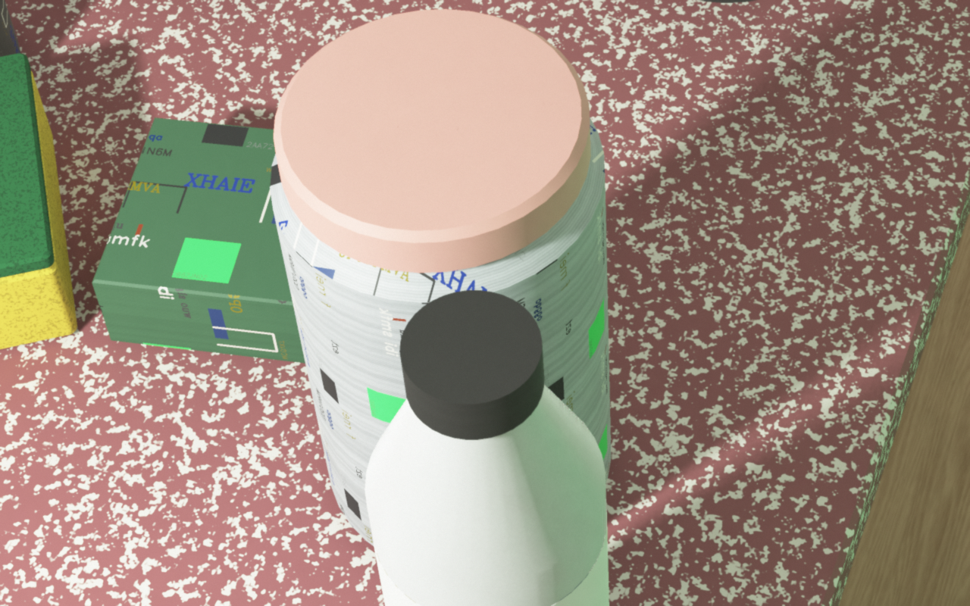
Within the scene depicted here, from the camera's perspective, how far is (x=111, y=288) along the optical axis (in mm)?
643

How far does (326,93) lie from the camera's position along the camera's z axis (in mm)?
519

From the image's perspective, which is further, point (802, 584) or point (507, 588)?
point (802, 584)

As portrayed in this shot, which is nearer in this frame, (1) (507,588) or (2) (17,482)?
(1) (507,588)

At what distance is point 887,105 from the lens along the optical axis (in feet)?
2.326

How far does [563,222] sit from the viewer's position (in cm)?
51.0

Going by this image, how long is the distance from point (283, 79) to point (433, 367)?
0.309 meters

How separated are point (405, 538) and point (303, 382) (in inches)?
7.35

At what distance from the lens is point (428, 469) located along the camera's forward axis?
46.0 centimetres

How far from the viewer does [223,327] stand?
649 mm

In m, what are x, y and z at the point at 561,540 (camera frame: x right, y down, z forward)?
(0.017, 0.053, 0.471)

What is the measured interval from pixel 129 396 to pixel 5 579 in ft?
0.231

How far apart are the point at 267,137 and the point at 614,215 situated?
11.4cm

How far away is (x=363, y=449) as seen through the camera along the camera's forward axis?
0.565 m

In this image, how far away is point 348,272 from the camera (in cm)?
50.6

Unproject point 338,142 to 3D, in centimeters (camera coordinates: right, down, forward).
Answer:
(-3.5, -3.8, 50.9)
